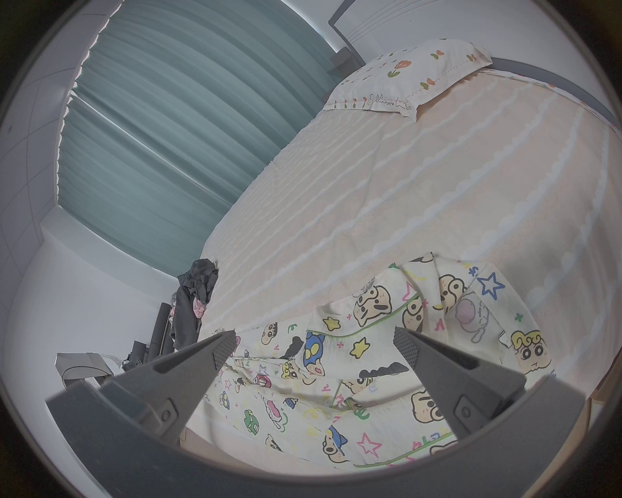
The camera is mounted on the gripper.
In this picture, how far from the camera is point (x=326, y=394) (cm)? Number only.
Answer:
17.0
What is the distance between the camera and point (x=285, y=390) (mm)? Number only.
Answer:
198
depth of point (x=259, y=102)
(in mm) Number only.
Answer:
1042
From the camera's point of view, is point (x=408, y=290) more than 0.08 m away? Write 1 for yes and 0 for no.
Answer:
1
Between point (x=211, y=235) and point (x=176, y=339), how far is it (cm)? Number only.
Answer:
119.7
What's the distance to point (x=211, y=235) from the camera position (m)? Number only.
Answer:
1.503
